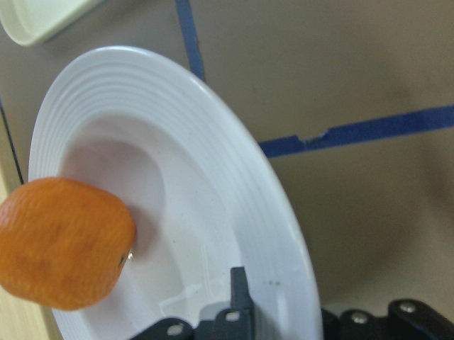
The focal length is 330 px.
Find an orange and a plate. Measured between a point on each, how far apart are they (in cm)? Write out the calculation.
Orange: pixel (68, 231), depth ≈ 17.2 cm
Plate: pixel (130, 125), depth ≈ 14.4 cm
Gap across the image ≈ 6.6 cm
Depth gap = 17.2 - 14.4 = 2.8 cm
Total distance = sqrt(gap across the image^2 + depth gap^2) = sqrt(6.6^2 + 2.8^2) = 7.2 cm
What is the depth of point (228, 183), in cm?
11.4
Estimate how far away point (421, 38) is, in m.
0.14
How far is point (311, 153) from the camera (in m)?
0.17
